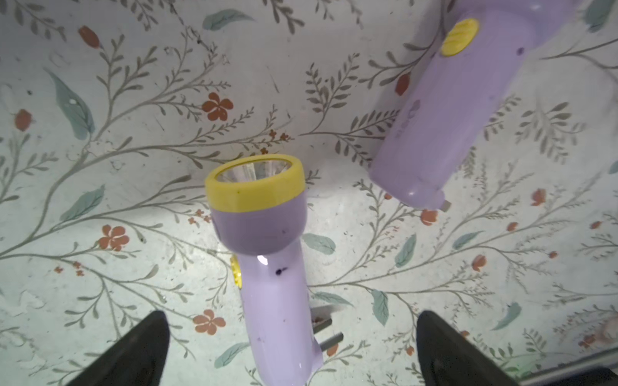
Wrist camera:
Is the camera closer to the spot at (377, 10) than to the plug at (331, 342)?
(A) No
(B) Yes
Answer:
(B) Yes
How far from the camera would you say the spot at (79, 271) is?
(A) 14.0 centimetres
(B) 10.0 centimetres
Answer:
(A) 14.0 centimetres
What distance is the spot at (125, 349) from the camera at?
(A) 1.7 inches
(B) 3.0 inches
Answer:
(B) 3.0 inches
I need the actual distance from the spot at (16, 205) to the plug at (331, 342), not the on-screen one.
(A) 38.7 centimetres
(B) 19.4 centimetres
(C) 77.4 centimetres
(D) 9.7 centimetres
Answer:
(B) 19.4 centimetres
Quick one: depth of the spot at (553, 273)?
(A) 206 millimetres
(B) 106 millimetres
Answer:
(A) 206 millimetres
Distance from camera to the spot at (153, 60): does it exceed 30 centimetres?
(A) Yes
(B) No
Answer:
(B) No
